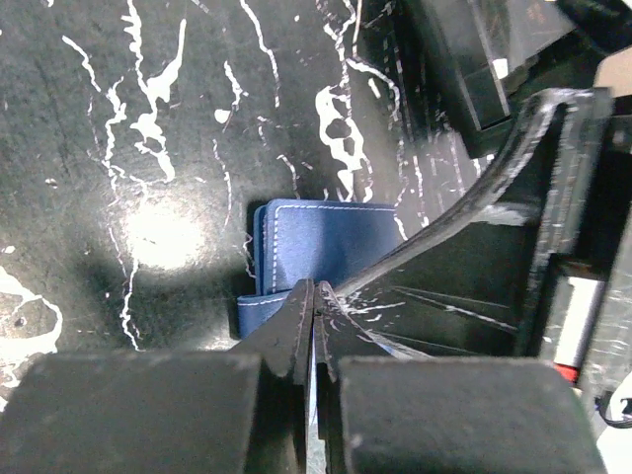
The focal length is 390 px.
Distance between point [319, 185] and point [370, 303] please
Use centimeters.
That's roughly 6.7 cm.
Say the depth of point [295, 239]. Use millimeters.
Roughly 170 mm from the viewpoint.
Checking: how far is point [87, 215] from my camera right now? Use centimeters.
13.9 cm from the camera.
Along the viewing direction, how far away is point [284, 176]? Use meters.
Point [284, 176] sits about 0.183 m away.
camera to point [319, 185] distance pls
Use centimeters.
Maybe 19.4 cm.
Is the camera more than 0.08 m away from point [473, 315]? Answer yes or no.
Yes.
